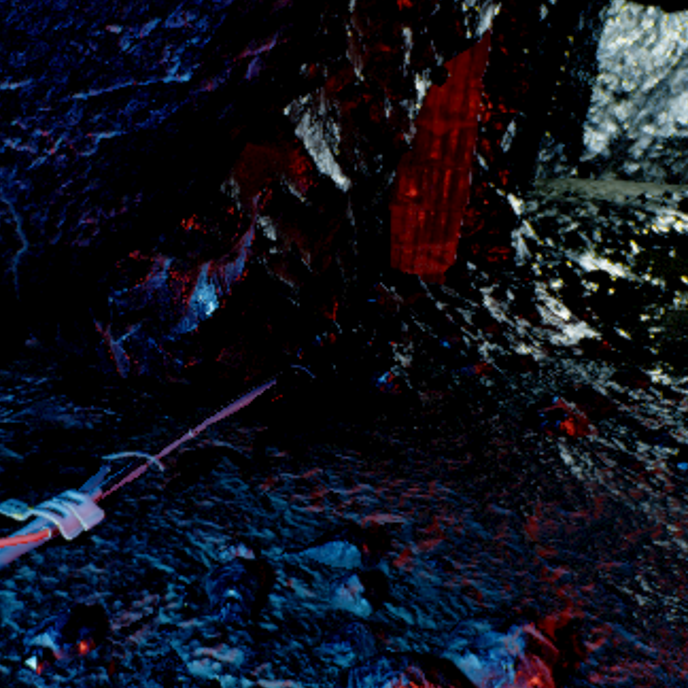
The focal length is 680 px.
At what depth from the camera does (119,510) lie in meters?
2.44

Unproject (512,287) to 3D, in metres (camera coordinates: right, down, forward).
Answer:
(1.30, -0.43, 5.94)

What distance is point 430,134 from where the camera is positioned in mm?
5424

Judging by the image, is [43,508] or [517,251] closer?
[43,508]

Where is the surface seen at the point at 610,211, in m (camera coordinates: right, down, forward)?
(3.55, -1.78, 10.53)

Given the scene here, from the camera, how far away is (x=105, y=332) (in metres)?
3.36

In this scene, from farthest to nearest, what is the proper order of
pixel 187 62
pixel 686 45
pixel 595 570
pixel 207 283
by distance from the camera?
pixel 686 45
pixel 207 283
pixel 595 570
pixel 187 62

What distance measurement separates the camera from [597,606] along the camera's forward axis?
7.50 ft

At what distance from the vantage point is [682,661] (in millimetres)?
2094

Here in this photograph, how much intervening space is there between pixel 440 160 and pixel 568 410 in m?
2.59

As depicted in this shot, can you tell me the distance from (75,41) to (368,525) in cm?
193

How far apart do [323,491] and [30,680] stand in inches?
55.0

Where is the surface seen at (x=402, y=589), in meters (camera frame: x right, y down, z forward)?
(0.18, 0.81, 2.25)

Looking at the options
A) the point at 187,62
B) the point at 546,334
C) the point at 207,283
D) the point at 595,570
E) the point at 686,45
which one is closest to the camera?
the point at 187,62

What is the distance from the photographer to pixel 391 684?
1.67 m

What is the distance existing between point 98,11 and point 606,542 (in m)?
2.46

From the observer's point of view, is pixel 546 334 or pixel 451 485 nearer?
pixel 451 485

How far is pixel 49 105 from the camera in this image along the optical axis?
2.23 m

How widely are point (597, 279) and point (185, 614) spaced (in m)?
5.78

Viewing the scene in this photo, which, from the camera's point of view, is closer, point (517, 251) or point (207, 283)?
point (207, 283)

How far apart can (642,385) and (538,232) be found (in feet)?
19.4

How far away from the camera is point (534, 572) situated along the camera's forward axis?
241 cm

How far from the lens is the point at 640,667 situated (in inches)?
80.5
